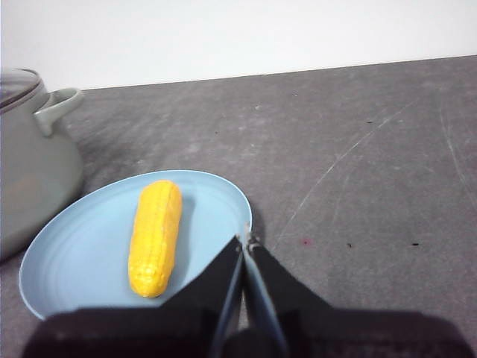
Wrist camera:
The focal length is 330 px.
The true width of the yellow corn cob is 4 centimeters.
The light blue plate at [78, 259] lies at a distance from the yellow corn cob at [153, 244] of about 9 centimeters.
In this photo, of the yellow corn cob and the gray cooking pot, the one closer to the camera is the yellow corn cob.
